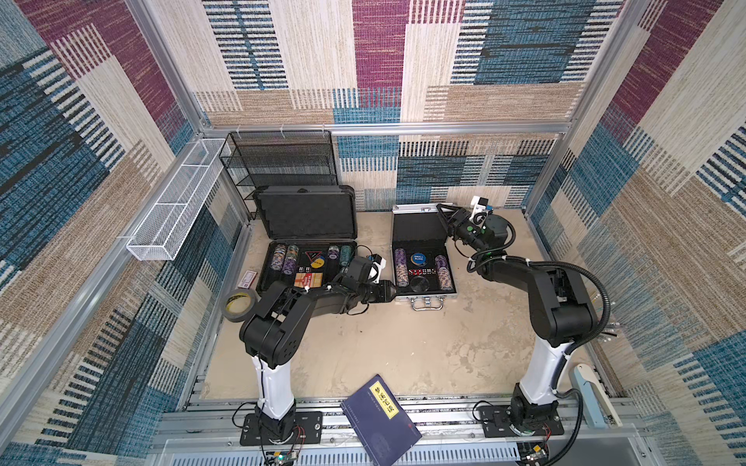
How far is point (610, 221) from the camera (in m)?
0.83
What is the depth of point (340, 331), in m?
0.92
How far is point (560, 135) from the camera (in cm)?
99.3
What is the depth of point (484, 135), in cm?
100.9
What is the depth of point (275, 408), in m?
0.61
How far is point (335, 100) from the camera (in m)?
0.90
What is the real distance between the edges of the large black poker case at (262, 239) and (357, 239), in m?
0.34
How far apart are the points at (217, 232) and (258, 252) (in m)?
0.15
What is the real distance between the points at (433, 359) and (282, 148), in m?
0.85
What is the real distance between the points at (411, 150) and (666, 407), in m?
0.98
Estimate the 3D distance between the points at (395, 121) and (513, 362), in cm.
82.2
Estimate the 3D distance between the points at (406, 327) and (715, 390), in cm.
67.7
